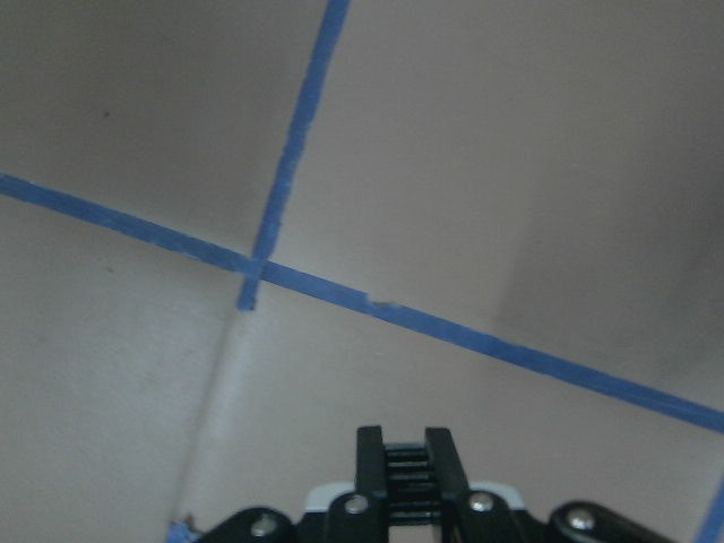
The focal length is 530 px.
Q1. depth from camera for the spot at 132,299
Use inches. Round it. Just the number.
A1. 10

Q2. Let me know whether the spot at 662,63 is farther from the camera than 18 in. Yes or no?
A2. no

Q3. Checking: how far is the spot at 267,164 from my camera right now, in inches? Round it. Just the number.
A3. 10

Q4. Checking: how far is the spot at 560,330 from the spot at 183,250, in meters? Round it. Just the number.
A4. 0.19

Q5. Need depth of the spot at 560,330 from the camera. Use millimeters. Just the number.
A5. 249

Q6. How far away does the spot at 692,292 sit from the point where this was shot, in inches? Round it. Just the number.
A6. 10

